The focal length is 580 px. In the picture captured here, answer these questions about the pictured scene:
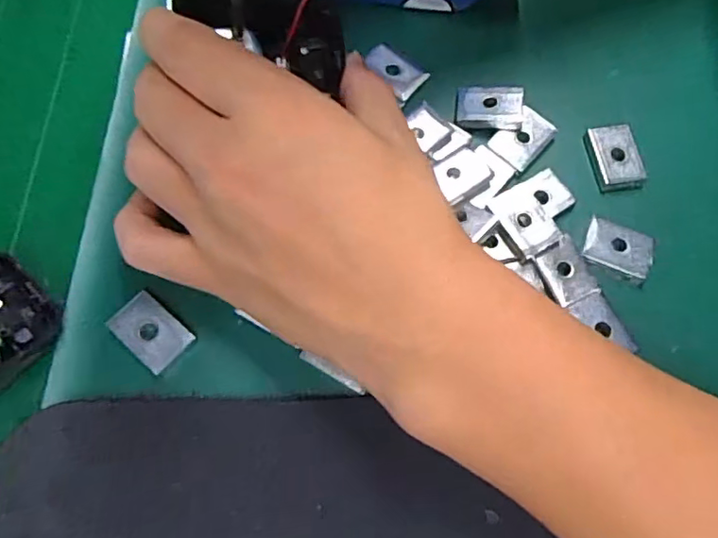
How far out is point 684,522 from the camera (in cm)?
14.7

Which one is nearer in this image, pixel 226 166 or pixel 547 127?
pixel 226 166

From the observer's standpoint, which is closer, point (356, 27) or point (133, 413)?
point (133, 413)

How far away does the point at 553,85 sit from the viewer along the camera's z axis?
0.260m

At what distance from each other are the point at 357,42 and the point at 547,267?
0.133 metres

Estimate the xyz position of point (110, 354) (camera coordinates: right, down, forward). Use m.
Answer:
(-0.093, 0.032, 0.216)

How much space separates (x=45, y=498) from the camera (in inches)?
7.51

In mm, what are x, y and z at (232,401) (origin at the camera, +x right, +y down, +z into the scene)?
(-46, 48, 209)

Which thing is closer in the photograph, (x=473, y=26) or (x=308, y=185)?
(x=308, y=185)

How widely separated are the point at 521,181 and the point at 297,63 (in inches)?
4.32

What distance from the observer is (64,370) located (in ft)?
0.689

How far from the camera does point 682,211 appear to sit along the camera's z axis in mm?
245

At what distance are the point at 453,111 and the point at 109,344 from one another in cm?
17.1

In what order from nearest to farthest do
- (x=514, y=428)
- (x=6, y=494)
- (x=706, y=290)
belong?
(x=514, y=428), (x=6, y=494), (x=706, y=290)

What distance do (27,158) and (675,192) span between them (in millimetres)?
287

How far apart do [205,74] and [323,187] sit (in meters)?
0.054

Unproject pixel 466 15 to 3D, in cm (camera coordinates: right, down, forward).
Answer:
(5.1, -12.1, 27.5)

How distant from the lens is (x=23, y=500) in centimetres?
18.9

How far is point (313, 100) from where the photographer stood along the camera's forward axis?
0.571 ft

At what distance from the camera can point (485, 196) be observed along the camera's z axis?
23.8 cm

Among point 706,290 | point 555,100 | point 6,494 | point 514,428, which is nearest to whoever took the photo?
point 514,428

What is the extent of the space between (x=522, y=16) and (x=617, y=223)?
112mm

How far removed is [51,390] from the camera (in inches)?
8.08
